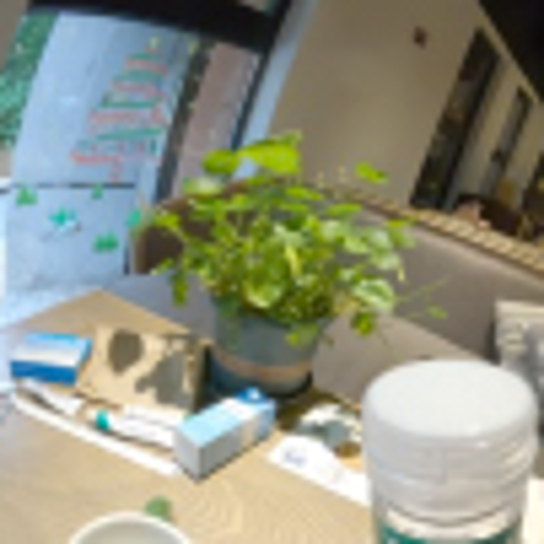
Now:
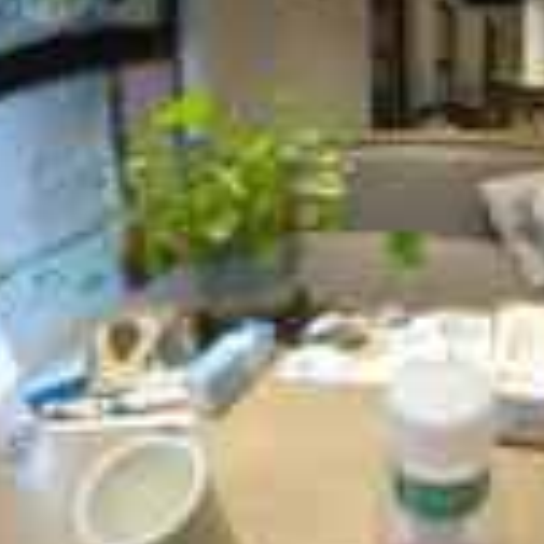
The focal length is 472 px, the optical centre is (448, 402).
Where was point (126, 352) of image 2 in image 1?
[123, 365]
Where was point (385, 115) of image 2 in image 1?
[427, 186]
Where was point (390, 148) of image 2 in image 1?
[425, 233]
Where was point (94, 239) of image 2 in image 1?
[121, 195]
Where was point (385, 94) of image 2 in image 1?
[434, 165]
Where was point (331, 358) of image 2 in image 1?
[322, 458]
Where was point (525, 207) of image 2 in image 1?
[532, 339]
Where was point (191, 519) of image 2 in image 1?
out of view
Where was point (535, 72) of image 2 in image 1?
out of view
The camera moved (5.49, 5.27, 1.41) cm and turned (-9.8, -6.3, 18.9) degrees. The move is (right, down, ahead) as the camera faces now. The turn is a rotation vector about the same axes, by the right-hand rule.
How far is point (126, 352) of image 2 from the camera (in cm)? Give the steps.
Same point in image 1: (123, 365)
Lens distortion: too large to triangulate
Depth ≈ 45.6 cm
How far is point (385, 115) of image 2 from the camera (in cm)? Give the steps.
Same point in image 1: (427, 186)
Lens distortion: too large to triangulate
Depth ≈ 363.8 cm
